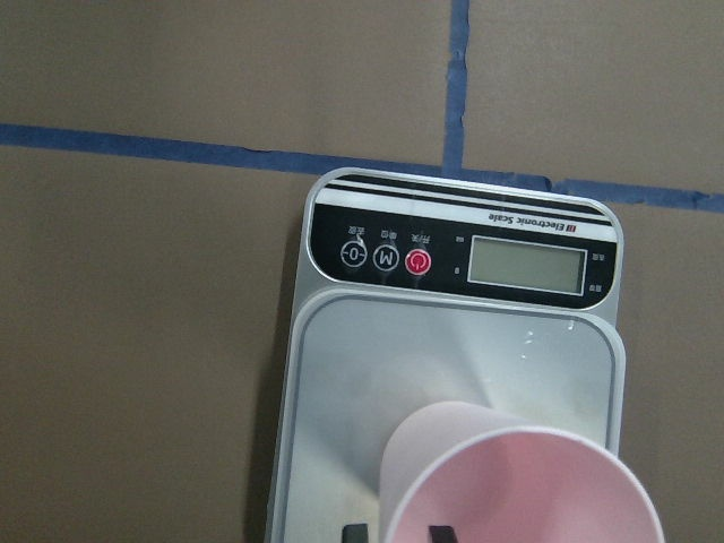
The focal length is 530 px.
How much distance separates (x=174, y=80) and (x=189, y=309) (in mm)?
109

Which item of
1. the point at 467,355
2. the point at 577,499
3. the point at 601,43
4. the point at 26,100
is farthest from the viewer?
the point at 601,43

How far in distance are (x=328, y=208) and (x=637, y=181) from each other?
6.24 inches

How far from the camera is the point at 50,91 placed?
0.246 metres

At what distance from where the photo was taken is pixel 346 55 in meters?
0.257

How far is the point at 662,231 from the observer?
0.266 m

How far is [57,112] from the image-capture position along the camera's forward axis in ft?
0.807

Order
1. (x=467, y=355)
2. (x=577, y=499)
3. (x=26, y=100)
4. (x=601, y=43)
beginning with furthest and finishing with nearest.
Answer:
(x=601, y=43) > (x=26, y=100) > (x=467, y=355) > (x=577, y=499)

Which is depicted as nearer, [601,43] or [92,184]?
[92,184]

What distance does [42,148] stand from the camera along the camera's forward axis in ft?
0.804

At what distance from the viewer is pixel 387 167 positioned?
0.257 m

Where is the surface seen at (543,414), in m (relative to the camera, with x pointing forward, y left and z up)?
(0.225, -0.077, -0.060)

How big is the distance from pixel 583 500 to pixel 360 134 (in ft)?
0.594

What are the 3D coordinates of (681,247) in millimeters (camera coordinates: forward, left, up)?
(267, -162, 14)

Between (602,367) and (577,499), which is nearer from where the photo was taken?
(577,499)

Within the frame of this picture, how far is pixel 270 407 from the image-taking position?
0.821ft

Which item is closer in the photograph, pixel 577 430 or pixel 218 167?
pixel 577 430

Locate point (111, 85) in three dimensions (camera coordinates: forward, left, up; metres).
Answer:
(0.248, 0.119, 0.089)

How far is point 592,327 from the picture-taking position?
226 mm

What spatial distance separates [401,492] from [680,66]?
25.5 cm

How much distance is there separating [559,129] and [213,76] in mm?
172

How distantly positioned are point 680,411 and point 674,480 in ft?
0.114

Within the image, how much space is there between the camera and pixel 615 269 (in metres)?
0.243
